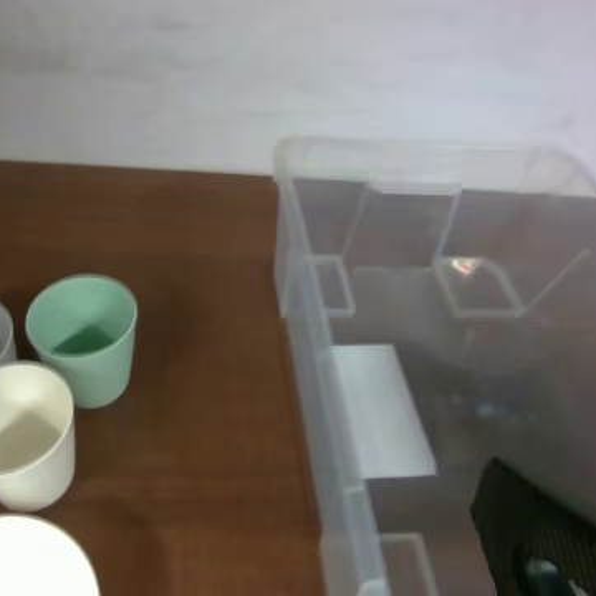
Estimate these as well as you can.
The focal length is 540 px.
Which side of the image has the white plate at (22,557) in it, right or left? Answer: left
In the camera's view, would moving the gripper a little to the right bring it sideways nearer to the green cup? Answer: no
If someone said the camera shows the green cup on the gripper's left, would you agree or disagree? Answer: agree
